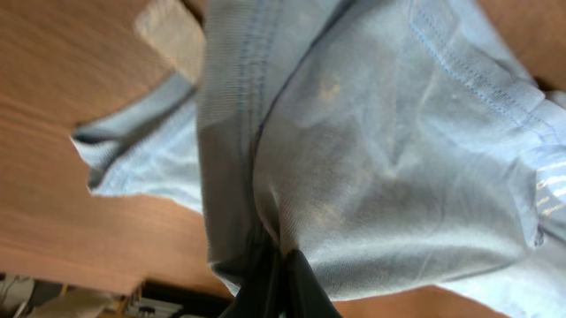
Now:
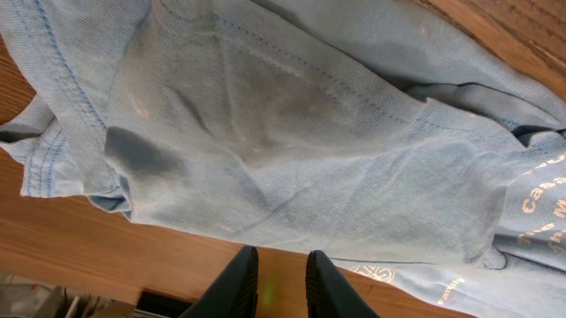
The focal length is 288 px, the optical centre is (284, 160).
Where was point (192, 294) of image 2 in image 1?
[196, 281]
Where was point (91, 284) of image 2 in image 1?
[87, 276]
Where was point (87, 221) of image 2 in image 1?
[121, 215]
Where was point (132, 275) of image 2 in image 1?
[141, 265]
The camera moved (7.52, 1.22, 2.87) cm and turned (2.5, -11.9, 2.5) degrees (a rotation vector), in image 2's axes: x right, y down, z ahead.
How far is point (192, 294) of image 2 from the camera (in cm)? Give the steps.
Same point in image 1: (196, 281)
Lens distortion: small
Corrected for the turn = (196, 281) rotated by (-2.5, 11.9, -2.5) degrees = (263, 293)
Parallax in x = 263 - 192 = 71 px
Pixels from centre = 263 - 284 = -21 px
Depth = (focal length × move right - pixels from centre × move ahead) / parallax = (288 × 7.52 - (-21) × 2.87) / 71 = (2165.76 - (-60.27)) / 71 = 2226.03 / 71 = 31.4 cm
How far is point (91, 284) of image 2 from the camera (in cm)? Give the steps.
Same point in image 1: (87, 276)
Lens distortion: small
Corrected for the turn = (87, 276) rotated by (-2.5, 11.9, -2.5) degrees = (167, 284)
Parallax in x = 167 - 91 = 76 px
Pixels from centre = 167 - 284 = -117 px
Depth = (focal length × move right - pixels from centre × move ahead) / parallax = (288 × 7.52 - (-117) × 2.87) / 76 = (2165.76 - (-335.79)) / 76 = 2501.55 / 76 = 32.9 cm
